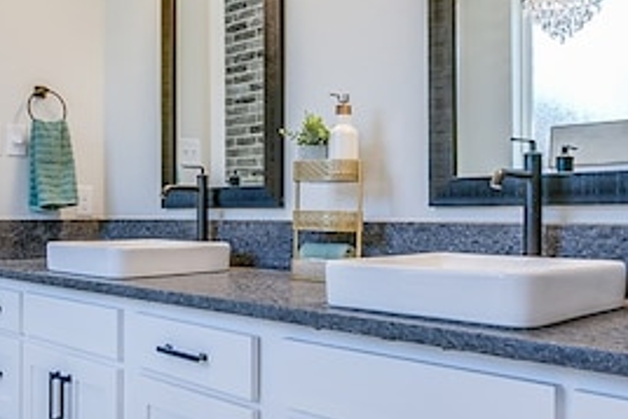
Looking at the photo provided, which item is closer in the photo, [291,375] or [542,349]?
[542,349]

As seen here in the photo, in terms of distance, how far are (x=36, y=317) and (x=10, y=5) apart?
1.14 meters

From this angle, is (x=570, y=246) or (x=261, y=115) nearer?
(x=570, y=246)

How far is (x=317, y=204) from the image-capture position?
73.1 inches

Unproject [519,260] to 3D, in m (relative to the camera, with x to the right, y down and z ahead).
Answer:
(0.39, 0.10, 1.44)

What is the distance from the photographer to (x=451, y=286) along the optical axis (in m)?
1.07

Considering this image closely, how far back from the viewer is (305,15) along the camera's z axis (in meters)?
2.02

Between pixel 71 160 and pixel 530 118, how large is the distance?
1.60 metres

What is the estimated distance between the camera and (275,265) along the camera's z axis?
6.81 feet

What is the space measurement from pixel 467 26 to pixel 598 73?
1.04 feet

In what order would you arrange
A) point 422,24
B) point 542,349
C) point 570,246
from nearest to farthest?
point 542,349
point 570,246
point 422,24

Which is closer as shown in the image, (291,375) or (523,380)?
(523,380)

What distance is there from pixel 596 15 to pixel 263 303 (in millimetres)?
874

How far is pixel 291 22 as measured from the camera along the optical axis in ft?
6.76

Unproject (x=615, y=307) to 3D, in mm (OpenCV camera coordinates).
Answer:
(499, 164, 1251)

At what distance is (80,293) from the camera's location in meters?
1.74

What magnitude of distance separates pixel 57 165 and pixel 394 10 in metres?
1.30

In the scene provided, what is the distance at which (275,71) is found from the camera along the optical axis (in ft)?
6.83

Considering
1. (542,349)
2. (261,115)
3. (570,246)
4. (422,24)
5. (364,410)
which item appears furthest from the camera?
(261,115)

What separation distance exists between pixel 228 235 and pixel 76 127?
2.77 ft

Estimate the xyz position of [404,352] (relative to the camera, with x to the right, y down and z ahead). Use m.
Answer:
(0.13, 0.21, 1.10)

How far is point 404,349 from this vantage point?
3.60 feet

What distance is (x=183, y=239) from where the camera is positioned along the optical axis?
91.9 inches
